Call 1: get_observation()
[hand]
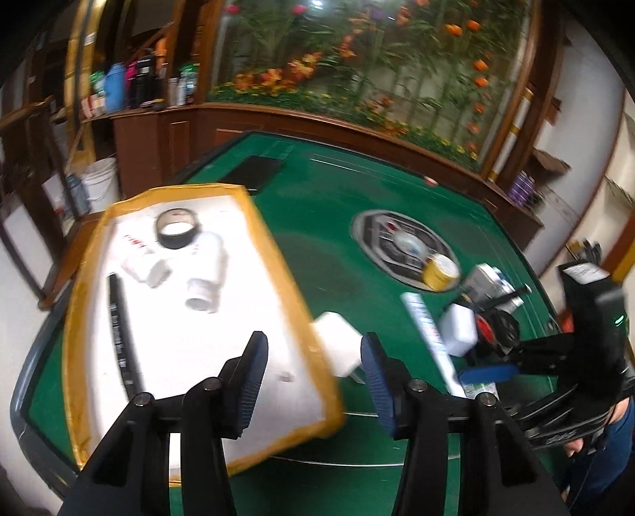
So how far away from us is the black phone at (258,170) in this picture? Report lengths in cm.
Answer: About 42.2 cm.
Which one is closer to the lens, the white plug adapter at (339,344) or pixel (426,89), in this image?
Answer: The white plug adapter at (339,344).
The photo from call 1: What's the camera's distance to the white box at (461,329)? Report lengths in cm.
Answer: About 21.8 cm.
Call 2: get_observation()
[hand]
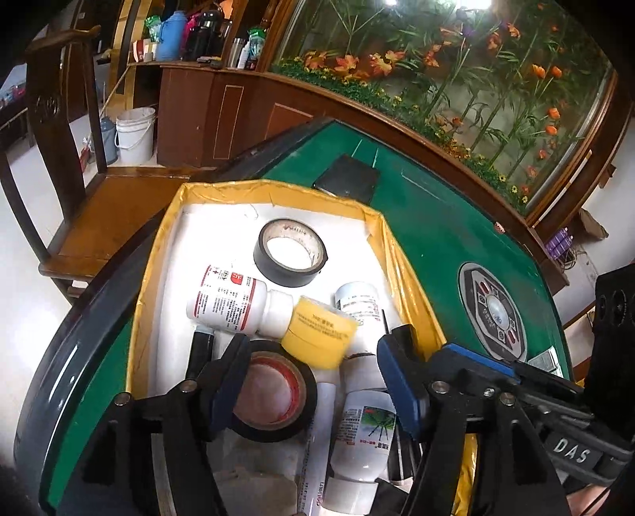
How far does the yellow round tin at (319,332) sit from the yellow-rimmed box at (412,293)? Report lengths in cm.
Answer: About 9.0 cm.
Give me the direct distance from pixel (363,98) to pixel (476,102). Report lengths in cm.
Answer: About 63.1 cm.
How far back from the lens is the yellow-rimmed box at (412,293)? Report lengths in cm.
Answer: About 18.2 cm.
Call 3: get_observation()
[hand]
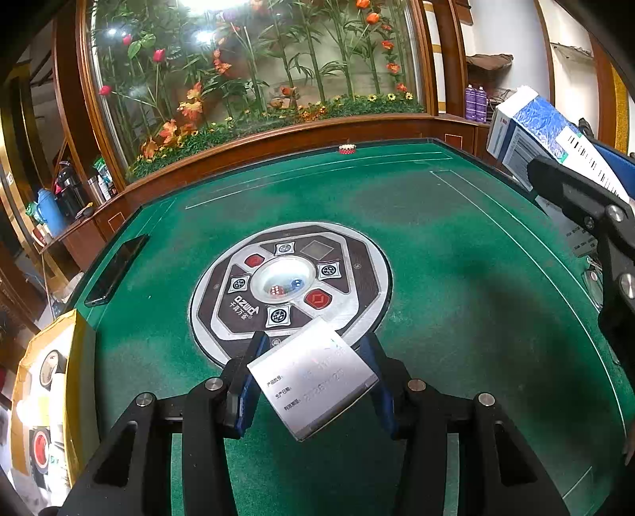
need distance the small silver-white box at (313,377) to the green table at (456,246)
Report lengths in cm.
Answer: About 22.0 cm.
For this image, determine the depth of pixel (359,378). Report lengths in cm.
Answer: About 7.6 cm.
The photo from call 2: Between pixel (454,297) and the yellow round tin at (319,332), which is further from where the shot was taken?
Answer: Pixel (454,297).
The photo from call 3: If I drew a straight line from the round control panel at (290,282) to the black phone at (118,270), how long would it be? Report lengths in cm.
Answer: About 29.9 cm.
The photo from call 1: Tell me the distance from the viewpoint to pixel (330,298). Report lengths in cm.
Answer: About 26.1 cm.
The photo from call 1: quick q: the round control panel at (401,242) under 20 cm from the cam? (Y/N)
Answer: N.
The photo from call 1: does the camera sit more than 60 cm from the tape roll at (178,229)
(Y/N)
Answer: N.
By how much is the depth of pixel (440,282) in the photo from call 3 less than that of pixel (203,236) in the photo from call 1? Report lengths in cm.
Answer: 4.0 cm.
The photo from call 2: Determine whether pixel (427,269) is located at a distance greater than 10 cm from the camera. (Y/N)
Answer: Y.
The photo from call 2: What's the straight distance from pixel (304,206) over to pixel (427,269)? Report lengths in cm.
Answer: About 18.2 cm.
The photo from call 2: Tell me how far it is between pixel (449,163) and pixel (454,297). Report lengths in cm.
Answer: About 112.0 cm.
